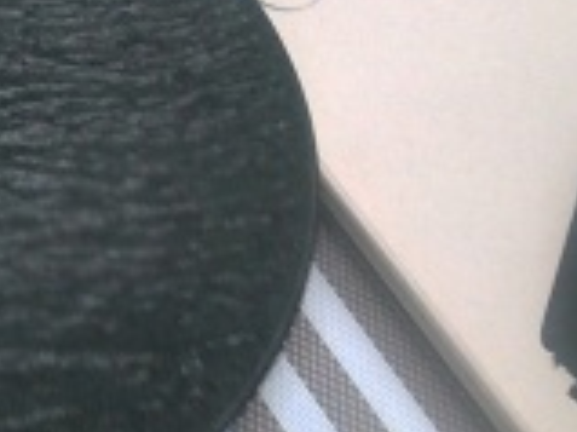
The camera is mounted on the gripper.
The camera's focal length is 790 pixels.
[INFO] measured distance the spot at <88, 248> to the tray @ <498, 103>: 0.144 m
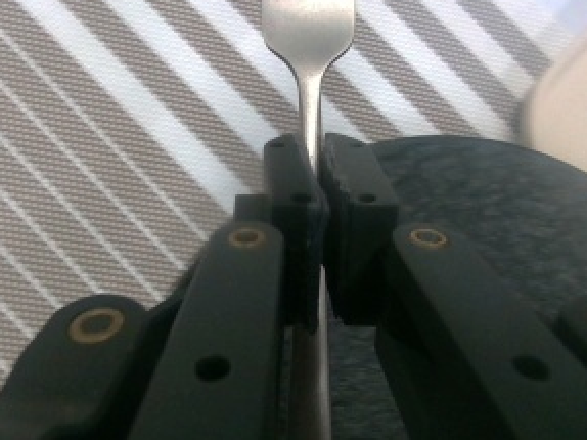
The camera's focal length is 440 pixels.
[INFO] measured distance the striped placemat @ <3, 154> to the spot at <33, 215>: 0.024 m
